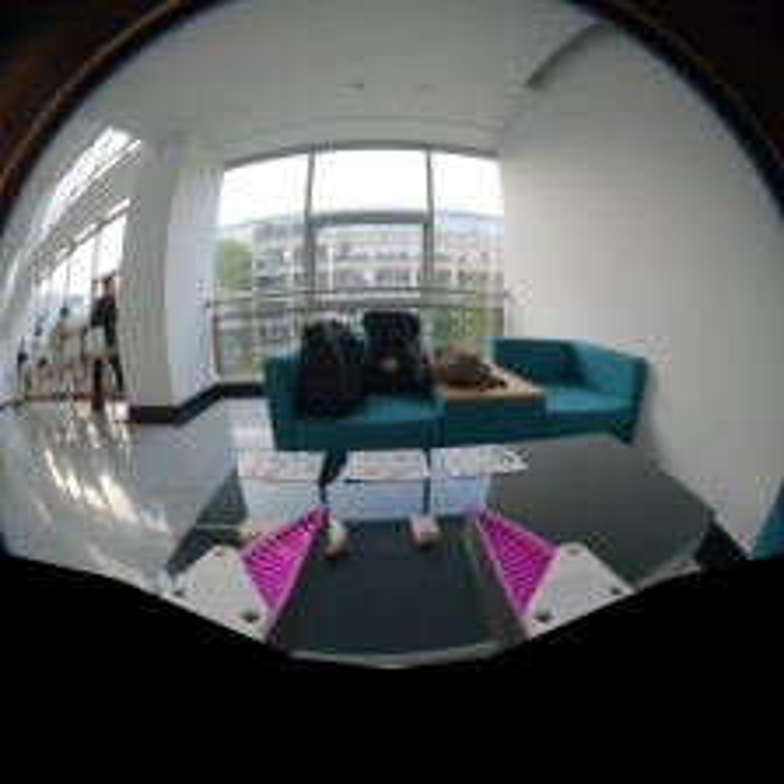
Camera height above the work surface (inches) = 15.6
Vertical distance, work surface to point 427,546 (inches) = 0.0
